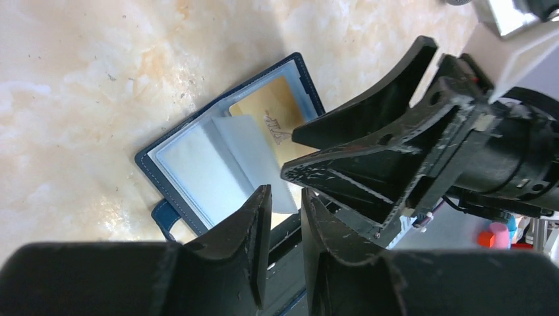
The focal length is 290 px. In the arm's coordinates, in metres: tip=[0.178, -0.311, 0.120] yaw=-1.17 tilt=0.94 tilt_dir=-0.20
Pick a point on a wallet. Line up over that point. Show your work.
Wallet: at (220, 156)
Going straight down, the gripper lands at: (207, 168)
Offset right in the picture ≈ 0.012 m
Offset up in the picture ≈ 0.009 m
Picture right, in the arm's axes = (cos(yaw), sin(yaw)) = (cos(-1.17), sin(-1.17)) = (0.390, -0.921)
Picture up, in the arm's axes = (-sin(yaw), cos(yaw)) = (0.921, 0.390)
Move = offset right * picture right + offset up * picture up = 0.012 * (0.390, -0.921) + 0.009 * (0.921, 0.390) = (0.013, -0.008) m
New position = tip + move = (0.178, -0.311) + (0.013, -0.008) = (0.191, -0.319) m
Length of the move = sqrt(0.013^2 + (-0.008)^2) = 0.015 m
Lined up before moving (within 0.02 m)? 0.015 < 0.02, so yes
